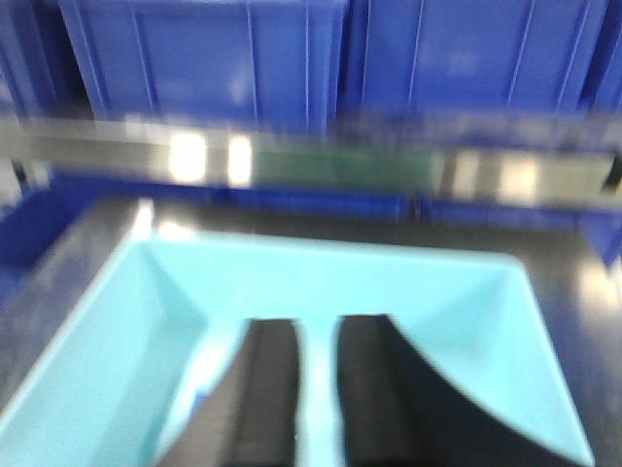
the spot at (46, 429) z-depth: 29.5 cm
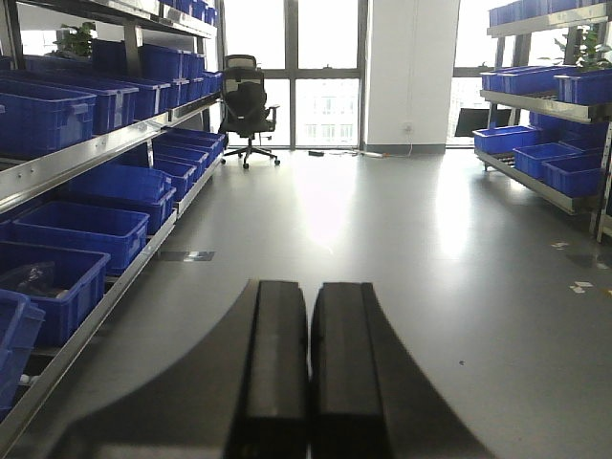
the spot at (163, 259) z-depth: 250.6 cm
